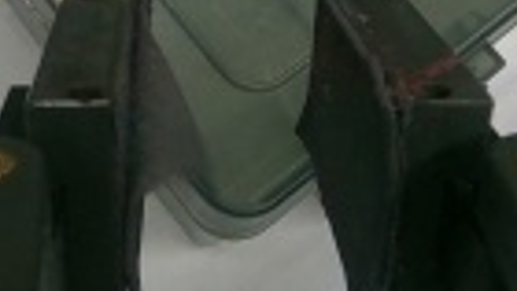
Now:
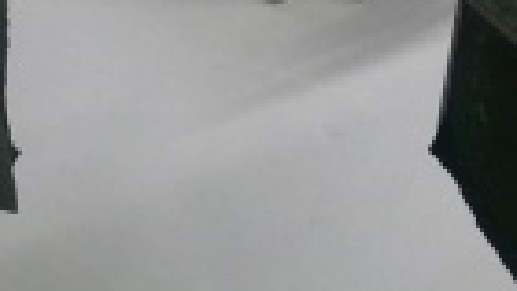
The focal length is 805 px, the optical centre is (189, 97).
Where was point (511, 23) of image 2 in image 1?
on the gripper
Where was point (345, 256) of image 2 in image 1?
out of view
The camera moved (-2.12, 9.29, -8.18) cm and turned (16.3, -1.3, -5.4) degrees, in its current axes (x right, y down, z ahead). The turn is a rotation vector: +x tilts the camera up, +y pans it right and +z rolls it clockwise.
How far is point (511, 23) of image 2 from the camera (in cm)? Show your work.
Same point in image 1: it moves with the camera, so can't triangulate
Depth by eye ≈ 9.7 cm
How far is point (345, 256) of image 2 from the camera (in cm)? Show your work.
Same point in image 1: out of view, so can't triangulate
Depth by eye ≈ 17.7 cm
